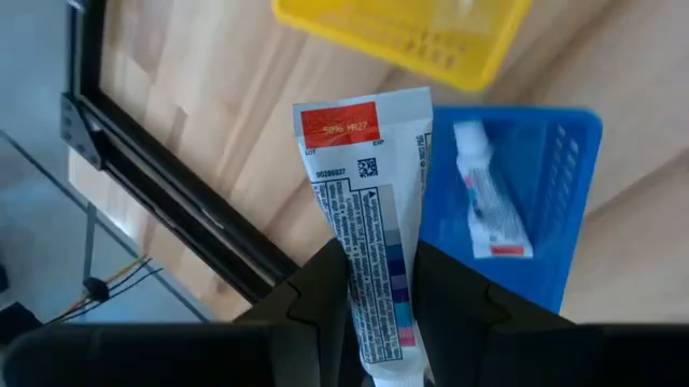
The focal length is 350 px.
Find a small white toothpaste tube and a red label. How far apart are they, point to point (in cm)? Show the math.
Small white toothpaste tube: pixel (364, 133), depth ~ 8.7 cm
Red label: pixel (342, 125), depth ~ 8.7 cm
Gap in the image plane ~ 0.6 cm
Depth gap = 8.7 - 8.7 = 0.0 cm
Total distance = sqrt(gap in the image plane**2 + depth gap**2) = sqrt(0.6**2 + 0.0**2) = 0.6 cm
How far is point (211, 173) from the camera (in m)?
0.33
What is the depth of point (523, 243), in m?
0.21
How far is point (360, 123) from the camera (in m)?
0.09
